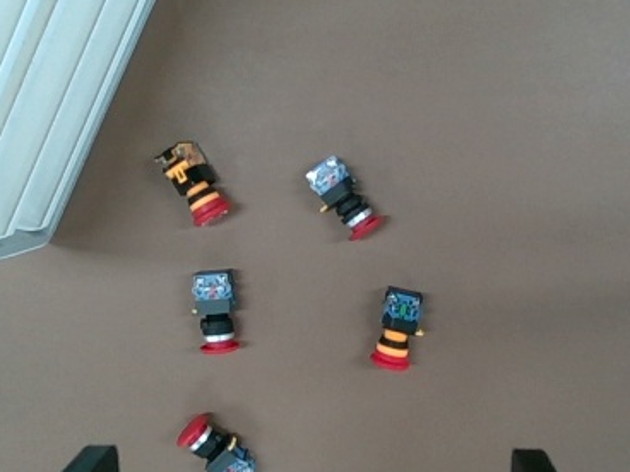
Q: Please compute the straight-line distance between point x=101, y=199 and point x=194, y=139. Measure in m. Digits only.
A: 0.107
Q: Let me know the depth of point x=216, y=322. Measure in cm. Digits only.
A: 63.7
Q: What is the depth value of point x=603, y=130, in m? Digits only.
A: 0.618
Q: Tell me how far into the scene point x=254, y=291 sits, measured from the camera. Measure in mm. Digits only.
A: 653
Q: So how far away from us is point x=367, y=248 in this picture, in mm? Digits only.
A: 643
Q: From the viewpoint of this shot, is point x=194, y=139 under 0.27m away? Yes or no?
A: No
